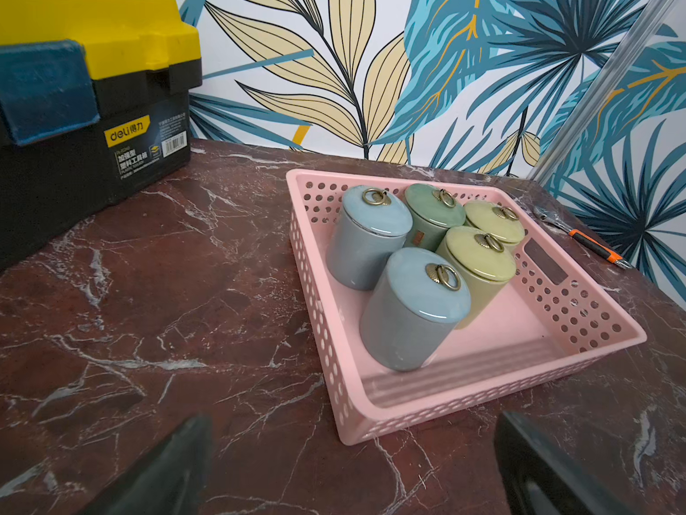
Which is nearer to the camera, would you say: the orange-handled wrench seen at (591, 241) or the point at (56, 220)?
The point at (56, 220).

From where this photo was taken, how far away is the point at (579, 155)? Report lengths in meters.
0.745 meters.

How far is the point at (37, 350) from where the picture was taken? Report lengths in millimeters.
229 millimeters.

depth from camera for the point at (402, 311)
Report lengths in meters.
0.246 meters.

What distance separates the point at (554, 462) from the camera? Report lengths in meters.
0.069 meters.

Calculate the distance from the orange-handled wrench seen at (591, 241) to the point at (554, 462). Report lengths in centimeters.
70.2 centimeters.

